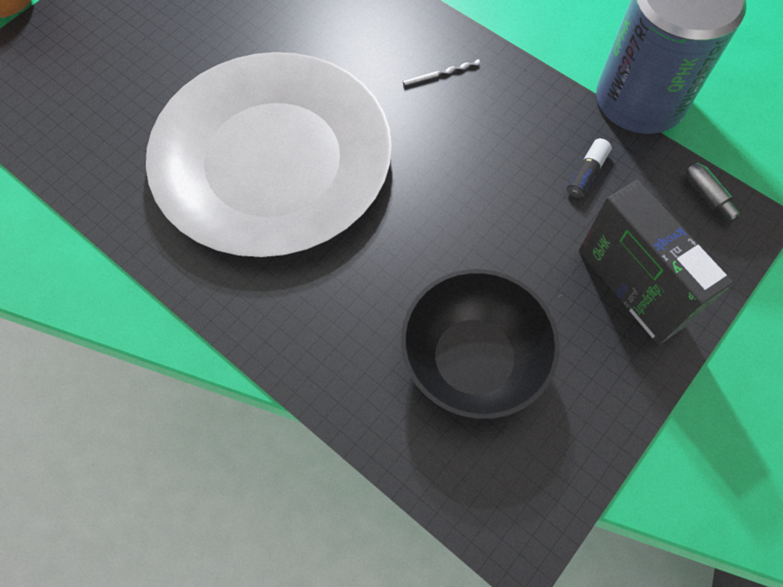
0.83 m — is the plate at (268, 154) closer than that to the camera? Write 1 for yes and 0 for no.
1
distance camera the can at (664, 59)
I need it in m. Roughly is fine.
0.47 m
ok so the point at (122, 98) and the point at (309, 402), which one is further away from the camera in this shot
the point at (122, 98)
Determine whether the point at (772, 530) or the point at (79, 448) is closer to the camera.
the point at (772, 530)
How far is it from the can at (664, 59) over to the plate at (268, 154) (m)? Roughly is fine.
0.30 m
